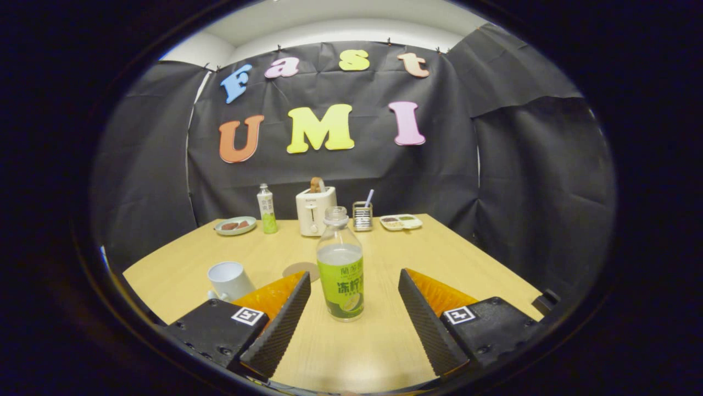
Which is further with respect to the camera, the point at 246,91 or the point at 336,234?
the point at 246,91

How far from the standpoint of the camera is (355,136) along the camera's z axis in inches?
31.81

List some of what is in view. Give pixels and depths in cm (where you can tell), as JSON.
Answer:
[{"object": "wooden table", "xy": [467, 264], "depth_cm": 34.0}, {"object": "bottle", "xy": [341, 264], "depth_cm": 19.3}, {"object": "round coaster", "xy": [298, 268]}, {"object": "white cup", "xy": [229, 279]}]

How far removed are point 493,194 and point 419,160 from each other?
0.465 meters

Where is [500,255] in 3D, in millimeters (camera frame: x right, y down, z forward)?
(761, 326, 657)

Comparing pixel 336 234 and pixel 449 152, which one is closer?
pixel 336 234

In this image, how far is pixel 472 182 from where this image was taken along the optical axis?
2.766ft

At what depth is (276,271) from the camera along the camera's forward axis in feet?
1.175

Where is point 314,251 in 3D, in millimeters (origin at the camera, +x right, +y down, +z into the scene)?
(-119, 161, 473)

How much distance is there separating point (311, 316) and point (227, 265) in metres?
0.185

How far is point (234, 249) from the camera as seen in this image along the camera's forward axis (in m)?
0.444

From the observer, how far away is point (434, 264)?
367 millimetres

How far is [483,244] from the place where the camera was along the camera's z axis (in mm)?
808

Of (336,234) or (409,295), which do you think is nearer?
(409,295)

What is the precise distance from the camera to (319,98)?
2.549ft

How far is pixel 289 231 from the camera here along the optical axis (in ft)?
2.082

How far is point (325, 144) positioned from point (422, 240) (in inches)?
25.33

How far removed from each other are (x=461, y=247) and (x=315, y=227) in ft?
1.497
